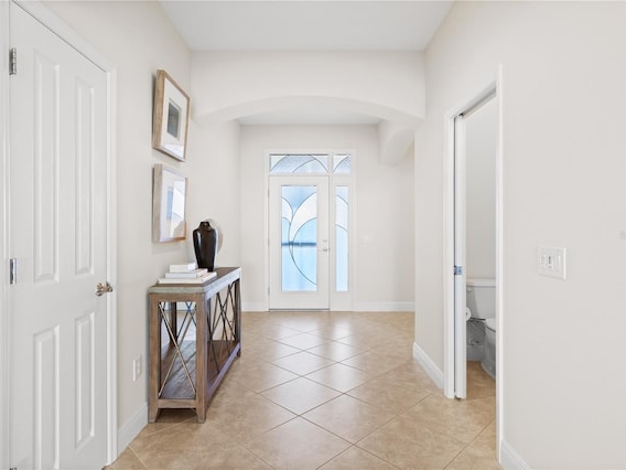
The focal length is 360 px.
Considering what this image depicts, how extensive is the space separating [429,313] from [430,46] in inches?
86.8

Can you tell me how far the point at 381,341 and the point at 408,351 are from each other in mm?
368

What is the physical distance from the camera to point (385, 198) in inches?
207

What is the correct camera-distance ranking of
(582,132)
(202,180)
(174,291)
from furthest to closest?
(202,180) → (174,291) → (582,132)

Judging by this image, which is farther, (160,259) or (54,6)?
(160,259)

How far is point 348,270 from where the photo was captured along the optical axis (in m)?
5.27

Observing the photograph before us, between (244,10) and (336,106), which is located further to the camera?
(336,106)

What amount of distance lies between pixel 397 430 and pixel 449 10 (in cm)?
280

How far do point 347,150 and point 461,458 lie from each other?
412 centimetres

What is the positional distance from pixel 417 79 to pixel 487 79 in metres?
1.19

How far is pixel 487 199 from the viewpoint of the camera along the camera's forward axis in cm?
352

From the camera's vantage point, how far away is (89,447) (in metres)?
1.68

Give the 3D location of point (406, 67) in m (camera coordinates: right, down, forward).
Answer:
(0.80, -1.44, 3.11)

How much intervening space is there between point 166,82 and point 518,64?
2.08 meters

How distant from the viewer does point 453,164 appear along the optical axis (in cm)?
258

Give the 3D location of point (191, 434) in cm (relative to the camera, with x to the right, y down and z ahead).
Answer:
(-72, 117, 210)

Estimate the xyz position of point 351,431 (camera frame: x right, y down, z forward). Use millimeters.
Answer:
(225, 1167, 2134)

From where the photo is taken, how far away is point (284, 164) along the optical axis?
209 inches

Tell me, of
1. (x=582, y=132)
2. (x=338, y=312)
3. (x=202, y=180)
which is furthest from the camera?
(x=338, y=312)

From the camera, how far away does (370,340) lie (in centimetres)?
392

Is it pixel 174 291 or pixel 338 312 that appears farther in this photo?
pixel 338 312

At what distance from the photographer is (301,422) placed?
2.25 metres

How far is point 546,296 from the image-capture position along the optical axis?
5.00 feet
